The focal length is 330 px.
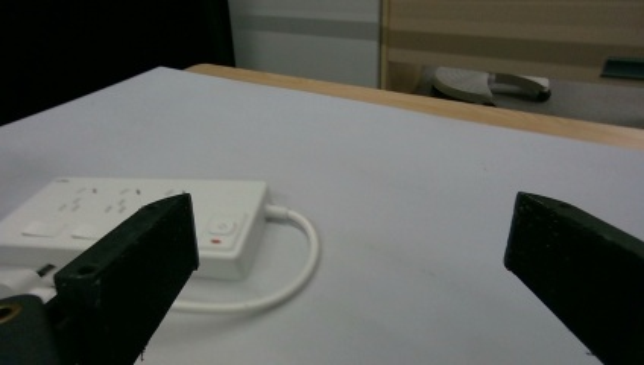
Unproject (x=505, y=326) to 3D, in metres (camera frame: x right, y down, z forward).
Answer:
(0.108, 0.085, 0.193)

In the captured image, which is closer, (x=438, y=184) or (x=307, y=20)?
(x=438, y=184)

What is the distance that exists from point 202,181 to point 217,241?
0.081 m

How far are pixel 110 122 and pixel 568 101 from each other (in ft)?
5.886

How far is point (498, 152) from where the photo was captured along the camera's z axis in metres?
0.335

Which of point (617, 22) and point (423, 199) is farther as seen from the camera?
point (617, 22)

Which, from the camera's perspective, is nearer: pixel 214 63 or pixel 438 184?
pixel 438 184

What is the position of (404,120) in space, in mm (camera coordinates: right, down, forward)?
(102, -75, 403)

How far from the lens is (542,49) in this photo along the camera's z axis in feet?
3.745

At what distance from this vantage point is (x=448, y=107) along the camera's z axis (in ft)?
1.510

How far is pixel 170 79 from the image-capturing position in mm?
593

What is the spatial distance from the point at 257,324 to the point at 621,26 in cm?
140.5

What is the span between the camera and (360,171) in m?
0.328

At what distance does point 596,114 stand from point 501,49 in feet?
1.851

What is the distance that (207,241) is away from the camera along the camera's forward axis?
0.760ft

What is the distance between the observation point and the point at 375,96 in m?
0.514

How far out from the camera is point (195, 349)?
0.642ft

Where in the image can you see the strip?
[157,192]
